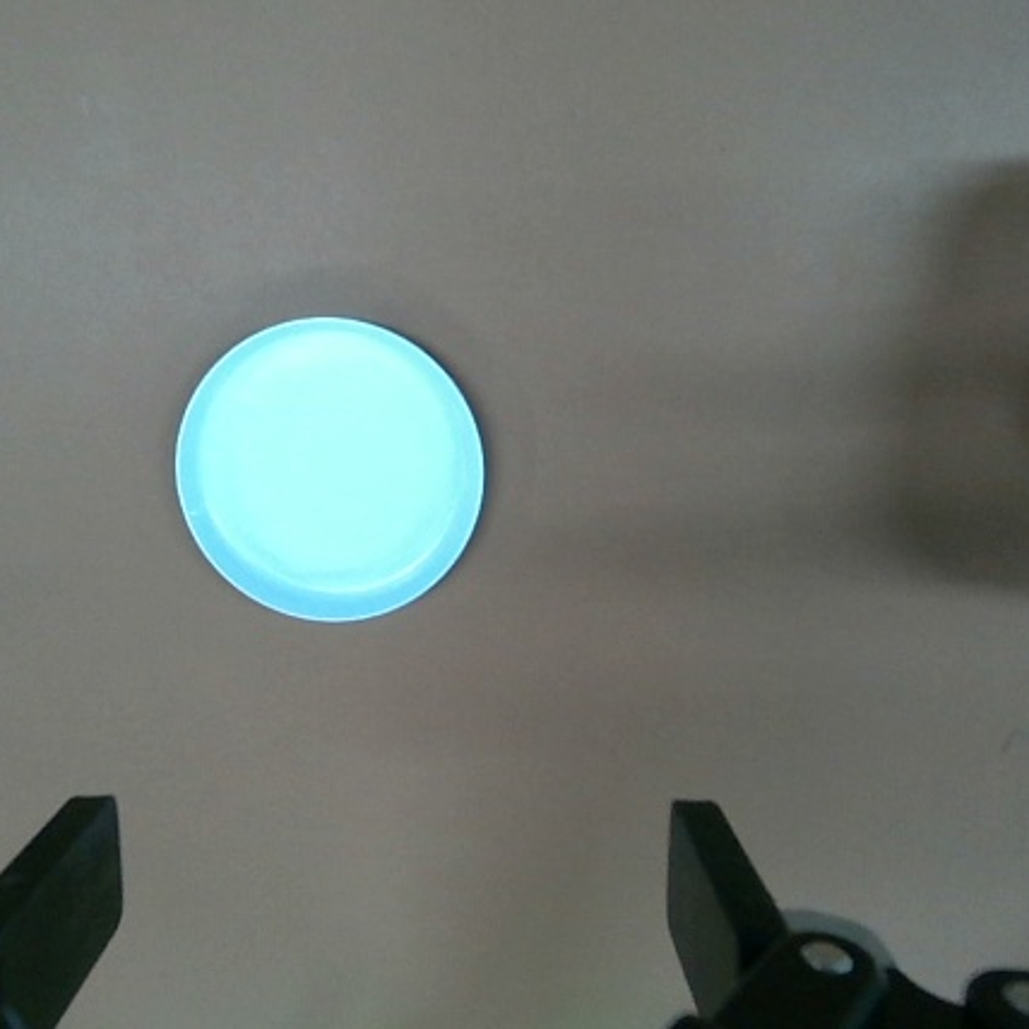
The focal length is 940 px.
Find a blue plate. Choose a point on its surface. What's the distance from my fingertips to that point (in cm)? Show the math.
Where the fingertips would meet: at (393, 853), depth ≈ 16.4 cm
Blue plate: at (330, 443), depth ≈ 57.3 cm
Forward = object depth - fingertip depth = 57.3 - 16.4 = 40.9 cm
Right of the fingertips ≈ -6.4 cm
Down from the fingertips ≈ -9.7 cm
Straight-line distance = √(forward² + right² + down²) = √(40.9² + (-6.4)² + (-9.7)²) = 42.5 cm
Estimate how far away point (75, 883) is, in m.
0.14
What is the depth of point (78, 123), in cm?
54.1
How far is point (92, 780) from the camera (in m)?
0.63
